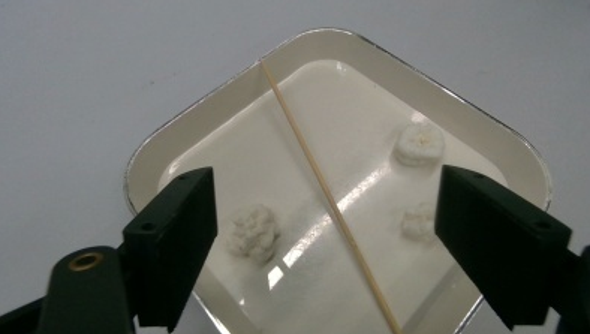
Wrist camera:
the spot at pixel <345, 304> vs the little white tray seen at <154, 146> farther: the little white tray seen at <154, 146>
the thin wooden skewer seen at <327, 190> camera distance: 15.6 centimetres
farther from viewpoint the spot at pixel <169, 249> vs the spot at pixel <544, 119>: the spot at pixel <544, 119>
depth separation the spot at pixel <358, 267> to the spot at pixel <262, 62>: 3.8 centimetres
estimated depth of the spot at pixel <282, 271>: 14.0 centimetres
the spot at pixel <291, 11> range from camera: 22.8 centimetres
